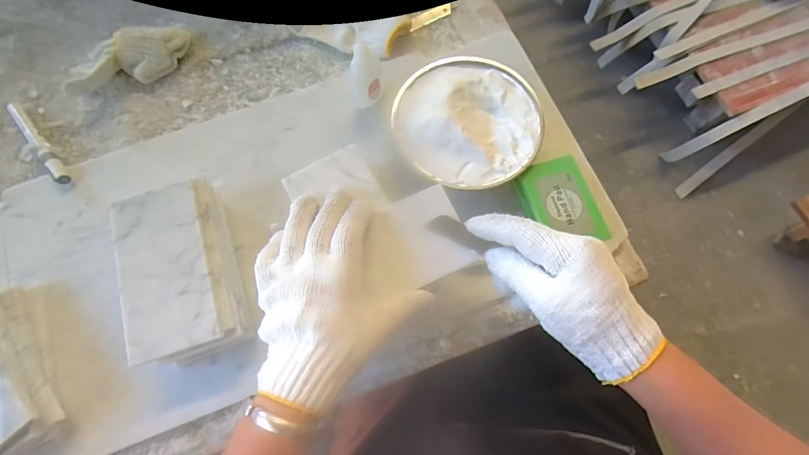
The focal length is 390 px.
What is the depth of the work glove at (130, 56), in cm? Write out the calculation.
Edge pixels: (70, 70), (186, 51)
Real size across the view ~ 13.6 cm
Apparent size = sqrt((186 - 70)**2 + (70 - 51)**2) = 118 px
Depth = focal length * real size / apparent size = 390 * 13.6 / 118 = 44.9 cm
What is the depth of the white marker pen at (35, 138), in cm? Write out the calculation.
Edge pixels: (11, 103), (67, 184)
Real size across the view ~ 10.9 cm
Apparent size = sqrt((67 - 11)**2 + (184 - 103)**2) = 98 px
Depth = focal length * real size / apparent size = 390 * 10.9 / 98 = 43.4 cm
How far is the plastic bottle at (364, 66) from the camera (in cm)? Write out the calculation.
Edge pixels: (358, 23), (361, 108)
Real size across the view ~ 8.9 cm
Apparent size = sqrt((361 - 358)**2 + (108 - 23)**2) = 85 px
Depth = focal length * real size / apparent size = 390 * 8.9 / 85 = 40.8 cm
